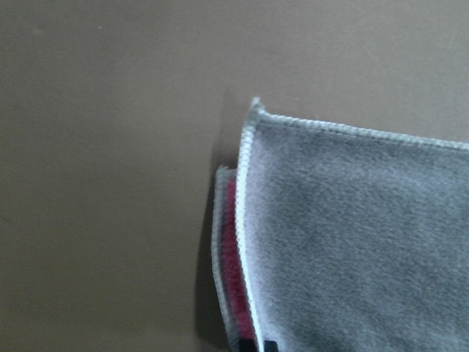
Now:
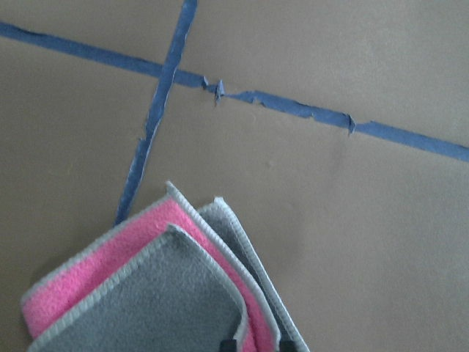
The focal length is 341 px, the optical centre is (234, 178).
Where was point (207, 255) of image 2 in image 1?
out of view
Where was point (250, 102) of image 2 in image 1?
out of view
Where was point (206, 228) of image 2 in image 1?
out of view
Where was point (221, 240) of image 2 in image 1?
out of view
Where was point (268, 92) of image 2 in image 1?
out of view
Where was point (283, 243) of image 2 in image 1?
out of view
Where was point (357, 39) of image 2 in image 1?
out of view
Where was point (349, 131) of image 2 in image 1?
out of view
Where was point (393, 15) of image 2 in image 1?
out of view
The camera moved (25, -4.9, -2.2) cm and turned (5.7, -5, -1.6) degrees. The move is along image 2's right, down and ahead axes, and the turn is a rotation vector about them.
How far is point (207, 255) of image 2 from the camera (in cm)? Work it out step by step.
In image 1: out of view, so can't triangulate
Depth ≈ 20.1 cm
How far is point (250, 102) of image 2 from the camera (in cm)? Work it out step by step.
In image 1: out of view, so can't triangulate
Depth ≈ 22.9 cm
